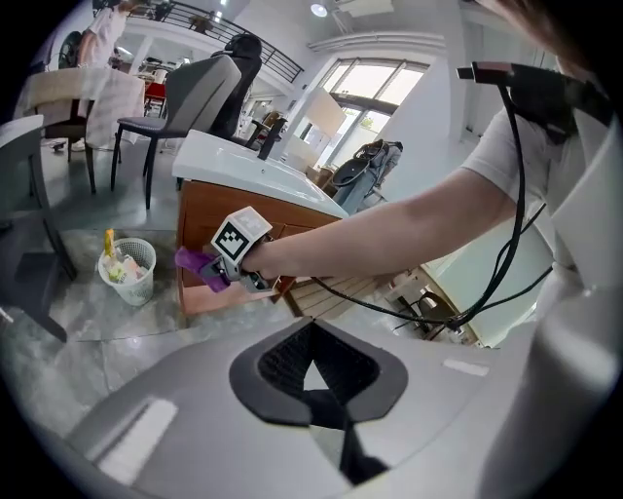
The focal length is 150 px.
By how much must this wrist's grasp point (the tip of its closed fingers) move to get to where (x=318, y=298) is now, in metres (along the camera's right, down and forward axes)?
(0.055, 0.383, 1.087)

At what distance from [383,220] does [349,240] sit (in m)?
0.052

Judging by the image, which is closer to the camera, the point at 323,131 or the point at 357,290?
the point at 357,290

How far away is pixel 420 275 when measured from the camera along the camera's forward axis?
1.588 m

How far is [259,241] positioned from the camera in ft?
0.842

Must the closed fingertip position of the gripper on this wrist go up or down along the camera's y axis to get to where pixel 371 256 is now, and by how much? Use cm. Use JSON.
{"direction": "up", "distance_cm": 4.0}

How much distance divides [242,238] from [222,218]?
0.161 metres

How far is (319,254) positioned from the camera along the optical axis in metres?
0.218

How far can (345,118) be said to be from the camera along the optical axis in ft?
9.135

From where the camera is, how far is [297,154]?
2982 mm

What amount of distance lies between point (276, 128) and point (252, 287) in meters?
0.625

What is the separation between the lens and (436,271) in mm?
1964

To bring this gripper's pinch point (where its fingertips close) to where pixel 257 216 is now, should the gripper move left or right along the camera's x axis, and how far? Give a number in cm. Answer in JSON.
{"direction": "left", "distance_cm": 11.0}

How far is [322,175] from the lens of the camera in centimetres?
250.9

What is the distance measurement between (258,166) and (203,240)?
1.287 ft

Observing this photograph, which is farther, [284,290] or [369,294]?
[369,294]

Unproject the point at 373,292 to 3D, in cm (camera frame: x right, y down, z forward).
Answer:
(91.2, 67.4, 201.4)

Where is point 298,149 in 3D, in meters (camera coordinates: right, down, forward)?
(-0.288, -2.162, 2.893)

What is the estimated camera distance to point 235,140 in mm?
919

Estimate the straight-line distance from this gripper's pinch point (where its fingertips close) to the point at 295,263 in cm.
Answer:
13.3

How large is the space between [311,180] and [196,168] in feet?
8.624

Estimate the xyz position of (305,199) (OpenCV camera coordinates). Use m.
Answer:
(-0.019, -0.150, 0.447)

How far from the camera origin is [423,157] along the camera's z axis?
1952mm

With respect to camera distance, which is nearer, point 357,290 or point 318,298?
point 318,298

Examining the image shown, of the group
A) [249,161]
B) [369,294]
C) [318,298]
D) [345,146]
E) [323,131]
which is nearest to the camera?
[249,161]

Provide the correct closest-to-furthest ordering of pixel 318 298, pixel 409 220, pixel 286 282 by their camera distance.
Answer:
pixel 409 220 → pixel 286 282 → pixel 318 298

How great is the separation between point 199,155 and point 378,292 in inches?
95.75
